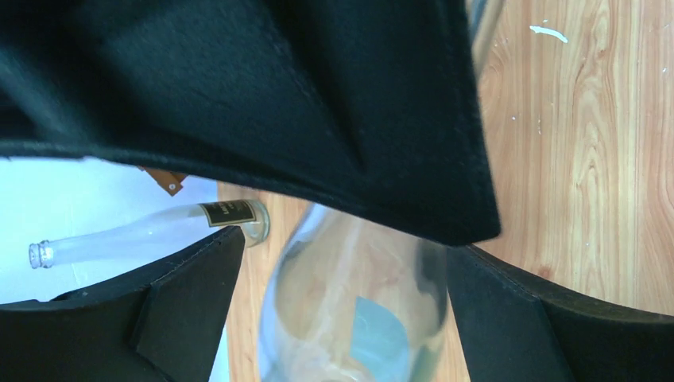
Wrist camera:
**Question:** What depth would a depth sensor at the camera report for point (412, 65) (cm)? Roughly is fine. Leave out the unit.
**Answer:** 5

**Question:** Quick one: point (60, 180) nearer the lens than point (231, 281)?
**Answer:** no

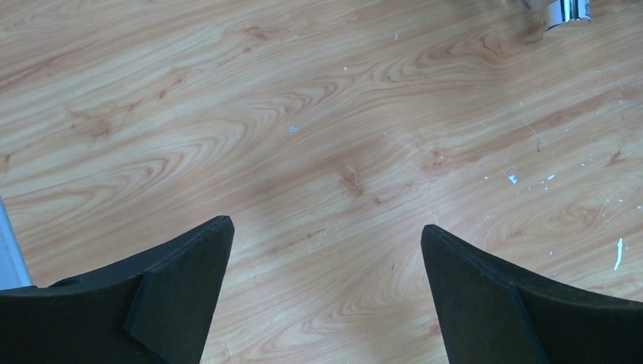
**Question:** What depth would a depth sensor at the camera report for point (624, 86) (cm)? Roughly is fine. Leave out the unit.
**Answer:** 35

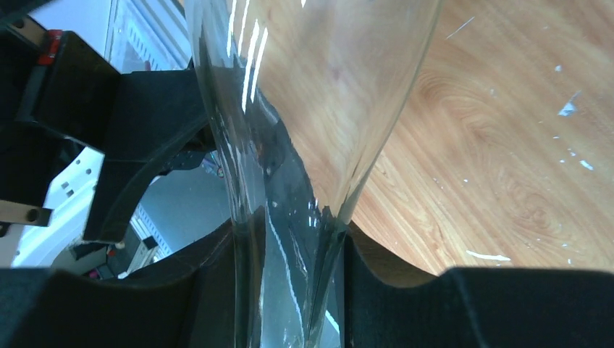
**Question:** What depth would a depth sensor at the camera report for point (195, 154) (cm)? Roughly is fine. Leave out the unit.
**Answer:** 34

